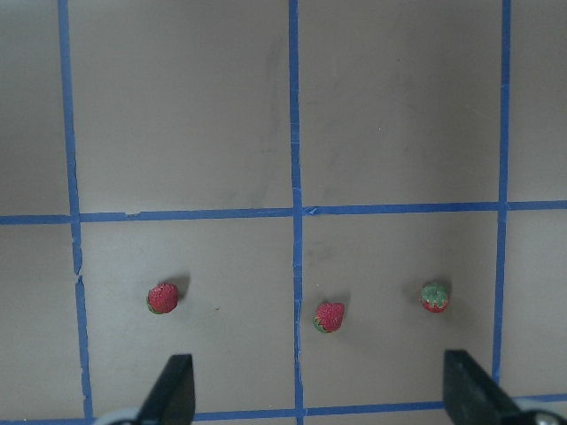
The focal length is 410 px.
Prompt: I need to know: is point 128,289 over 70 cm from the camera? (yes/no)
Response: no

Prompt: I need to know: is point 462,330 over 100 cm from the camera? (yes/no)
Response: no

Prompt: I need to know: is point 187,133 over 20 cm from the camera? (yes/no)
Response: yes

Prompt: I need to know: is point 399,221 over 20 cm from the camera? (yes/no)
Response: yes

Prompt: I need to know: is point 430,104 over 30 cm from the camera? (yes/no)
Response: yes

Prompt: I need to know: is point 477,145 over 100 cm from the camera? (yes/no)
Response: no

